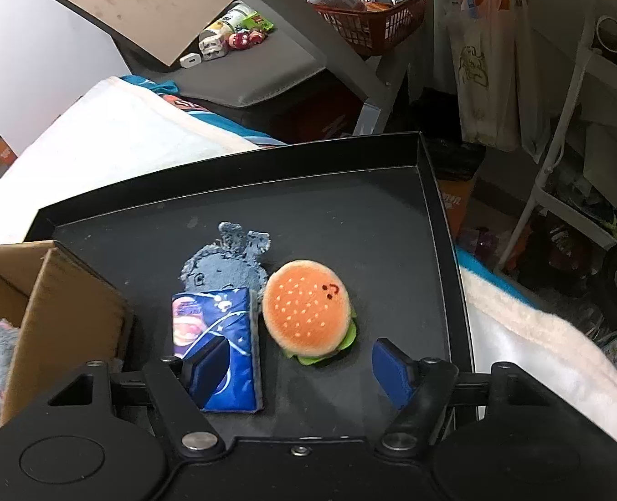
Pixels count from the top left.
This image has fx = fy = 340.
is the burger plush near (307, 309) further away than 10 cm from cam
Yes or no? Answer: Yes.
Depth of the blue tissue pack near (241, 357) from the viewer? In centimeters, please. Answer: About 17.8 cm.
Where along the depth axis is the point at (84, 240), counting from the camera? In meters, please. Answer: About 0.301 m.
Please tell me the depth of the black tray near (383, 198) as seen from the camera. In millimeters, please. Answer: About 247 mm.
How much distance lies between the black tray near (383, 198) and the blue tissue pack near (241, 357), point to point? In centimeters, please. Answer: About 15.1 cm.
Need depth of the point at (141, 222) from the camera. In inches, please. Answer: About 11.5 in.
